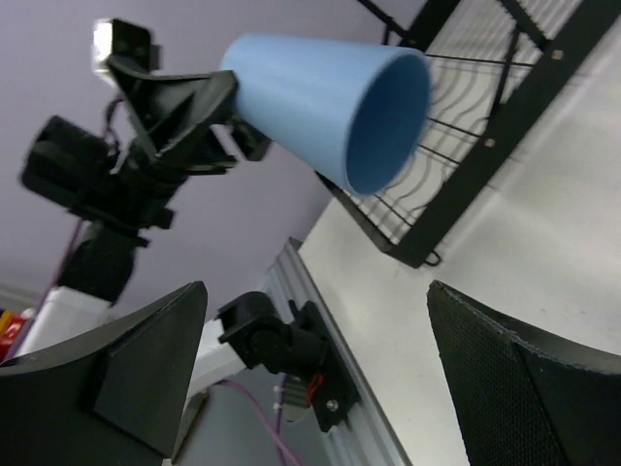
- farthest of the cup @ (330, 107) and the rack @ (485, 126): The rack
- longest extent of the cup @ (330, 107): 12.8 cm
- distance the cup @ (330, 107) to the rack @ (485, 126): 22.0 cm
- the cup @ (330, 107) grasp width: 7.6 cm
